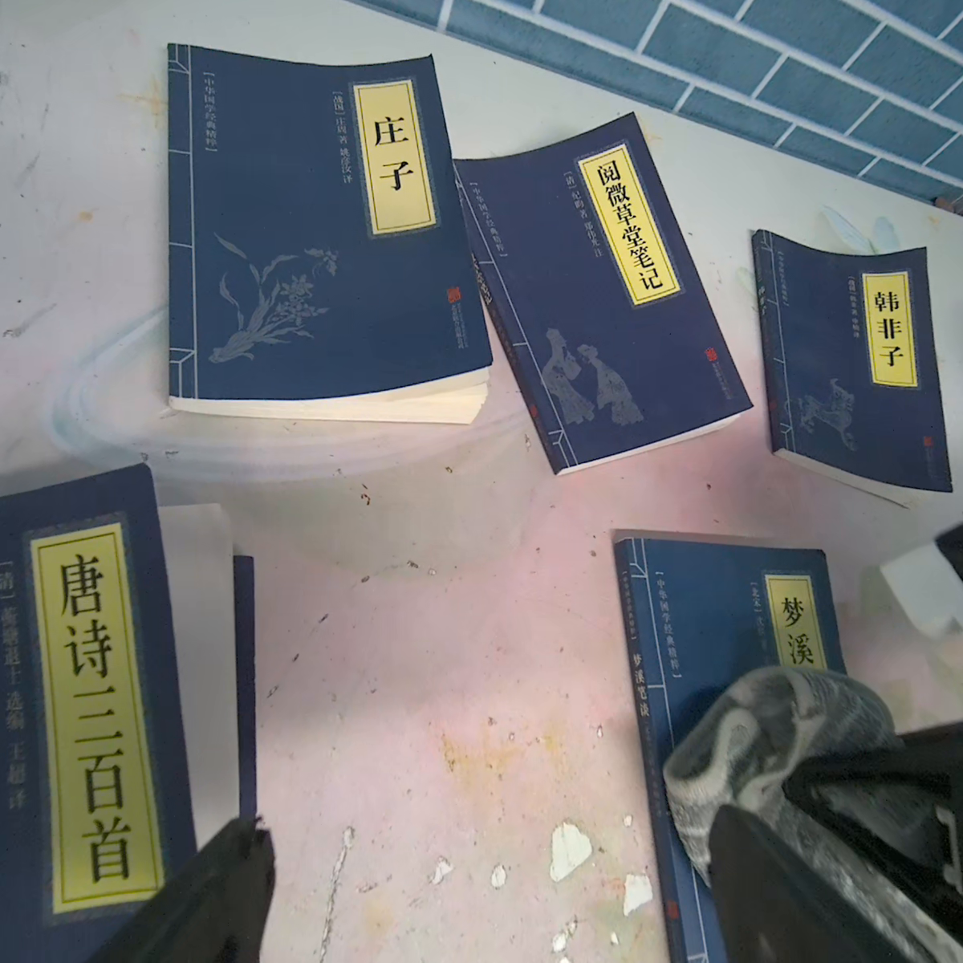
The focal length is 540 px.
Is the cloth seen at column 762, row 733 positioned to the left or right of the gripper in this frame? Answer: Right.
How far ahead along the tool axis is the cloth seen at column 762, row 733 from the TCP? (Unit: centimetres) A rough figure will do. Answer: The cloth seen at column 762, row 733 is 11 centimetres ahead.
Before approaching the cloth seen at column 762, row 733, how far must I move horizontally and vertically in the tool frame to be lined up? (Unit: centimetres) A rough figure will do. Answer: You'd move 12 centimetres to the right and 10 centimetres down.
